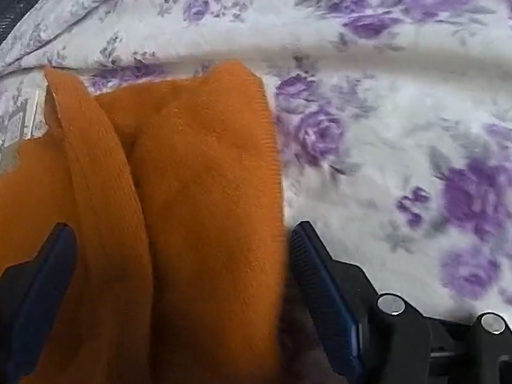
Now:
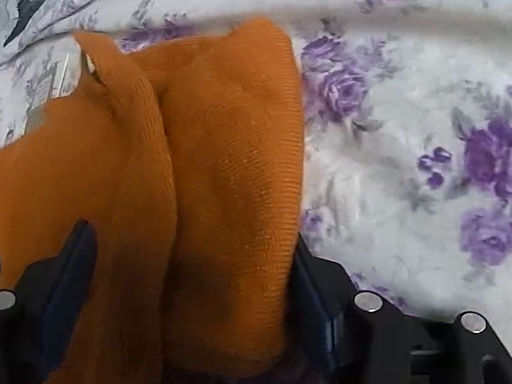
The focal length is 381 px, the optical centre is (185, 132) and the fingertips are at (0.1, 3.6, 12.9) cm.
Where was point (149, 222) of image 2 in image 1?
[129, 280]
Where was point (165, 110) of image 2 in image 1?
[136, 160]
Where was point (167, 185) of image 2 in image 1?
[140, 240]
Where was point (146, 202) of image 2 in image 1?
[120, 255]
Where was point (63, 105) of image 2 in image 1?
[35, 146]
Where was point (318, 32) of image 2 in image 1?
[292, 70]
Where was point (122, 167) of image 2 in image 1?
[94, 219]
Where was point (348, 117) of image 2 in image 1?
[326, 160]
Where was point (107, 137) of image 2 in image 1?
[76, 185]
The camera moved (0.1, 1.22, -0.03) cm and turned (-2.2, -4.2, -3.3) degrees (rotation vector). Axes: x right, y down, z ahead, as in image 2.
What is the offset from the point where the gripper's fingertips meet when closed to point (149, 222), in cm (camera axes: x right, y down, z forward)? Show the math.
Same point in image 1: (129, 280)
Lens distortion: too large to triangulate
Depth by eye ≈ 12.3 cm
Right of the camera = (x − centre x) × depth ÷ focal length = (149 − 185) × 12.3 ÷ 381 = -1.2 cm
Down from the camera = (y − centre y) × depth ÷ focal length = (222 − 132) × 12.3 ÷ 381 = 2.9 cm
From the fingertips = (right, down, depth) − fingertips = (-1.2, 2.9, 12.3) − (0.1, 3.6, 12.9) = (-1.3, -0.7, -0.6) cm
Between the fingers? yes
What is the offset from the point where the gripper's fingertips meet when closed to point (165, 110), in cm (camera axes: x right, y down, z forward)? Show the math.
Same point in image 1: (136, 160)
Lens distortion: small
Without the rotation = (136, 160) rotated by (2.2, 4.2, 3.3) degrees = (163, 143)
Disparity in y = 143 − 110 = 33 px
Pixels from centre = 143 − 132 = 11 px
Depth = (focal length × move down − pixels from centre × move ahead) ÷ disparity = (381 × 1.22 − 11 × (-0.03)) ÷ 33 = (464.82 − (-0.33)) ÷ 33 = 465.15 ÷ 33 = 14.1 cm
Right of the camera = (x − centre x) × depth ÷ focal length = (165 − 185) × 14.1 ÷ 381 = -0.7 cm
Down from the camera = (y − centre y) × depth ÷ focal length = (110 − 132) × 14.1 ÷ 381 = -0.8 cm
From the fingertips = (right, down, depth) − fingertips = (-0.7, -0.8, 14.1) − (0.1, 3.6, 12.9) = (-0.8, -4.4, 1.2) cm
Between the fingers? no
